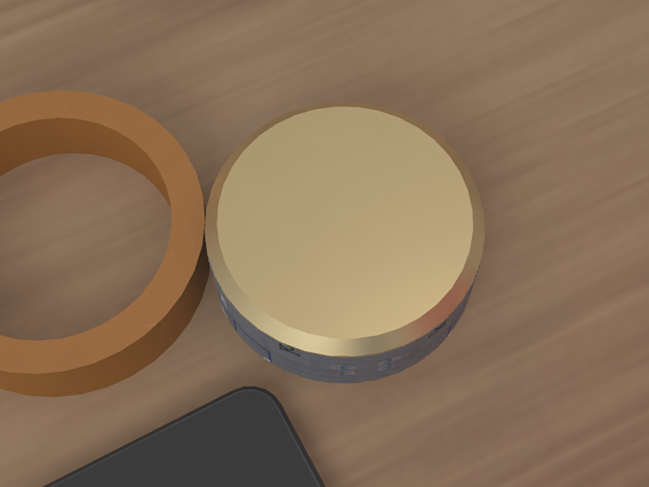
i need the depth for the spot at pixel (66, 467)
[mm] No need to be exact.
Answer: 353mm
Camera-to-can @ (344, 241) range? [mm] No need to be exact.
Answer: 346mm
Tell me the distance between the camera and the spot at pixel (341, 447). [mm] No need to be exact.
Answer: 356mm
